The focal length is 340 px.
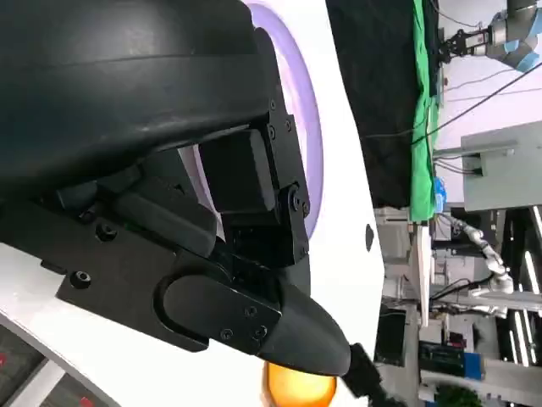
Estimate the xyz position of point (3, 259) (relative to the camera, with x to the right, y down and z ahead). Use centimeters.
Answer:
(-9.9, 2.0, 12.0)

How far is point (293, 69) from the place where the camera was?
13.12 inches

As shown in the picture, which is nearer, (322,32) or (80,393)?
(322,32)

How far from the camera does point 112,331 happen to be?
6.16 inches

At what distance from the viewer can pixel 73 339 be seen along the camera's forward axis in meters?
0.140

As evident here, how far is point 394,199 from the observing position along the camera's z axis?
1.072m

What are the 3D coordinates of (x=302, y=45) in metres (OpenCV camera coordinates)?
(0.030, -0.178, 0.371)

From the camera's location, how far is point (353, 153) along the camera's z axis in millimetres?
577

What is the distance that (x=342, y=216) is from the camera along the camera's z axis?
1.679ft

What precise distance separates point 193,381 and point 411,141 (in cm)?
95.5

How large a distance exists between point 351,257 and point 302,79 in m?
0.317

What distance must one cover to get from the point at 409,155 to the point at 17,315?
103.0 centimetres

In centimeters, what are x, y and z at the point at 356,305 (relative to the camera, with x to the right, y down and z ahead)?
(14.3, 17.8, 58.7)

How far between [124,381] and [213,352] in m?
0.071

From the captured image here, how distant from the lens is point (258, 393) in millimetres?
274

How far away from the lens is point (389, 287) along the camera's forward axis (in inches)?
97.08

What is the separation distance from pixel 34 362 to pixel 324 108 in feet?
2.671

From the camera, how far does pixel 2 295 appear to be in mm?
118

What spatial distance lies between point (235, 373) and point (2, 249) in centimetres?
18.0
